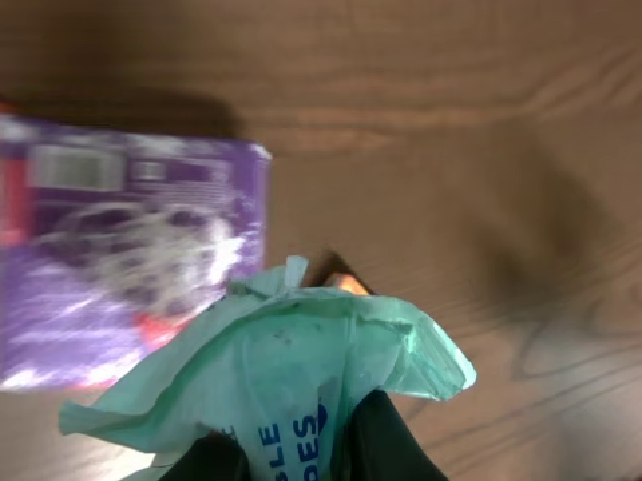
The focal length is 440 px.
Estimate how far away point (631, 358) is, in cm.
43.8
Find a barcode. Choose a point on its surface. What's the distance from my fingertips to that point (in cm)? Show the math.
Where the fingertips would meet: pixel (297, 394), depth ≈ 9.5 cm
Barcode: pixel (67, 167), depth ≈ 19.1 cm
Ahead = object depth - fingertip depth = 19.1 - 9.5 = 9.6 cm
Right of the fingertips ≈ -10.3 cm
Down from the fingertips ≈ -6.6 cm
Straight-line distance = √(ahead² + right² + down²) = √(9.6² + (-10.3)² + (-6.6)²) = 15.6 cm
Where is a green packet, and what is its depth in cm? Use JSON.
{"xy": [264, 376], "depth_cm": 7.7}
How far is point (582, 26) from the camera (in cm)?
40.2
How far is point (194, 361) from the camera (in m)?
0.085
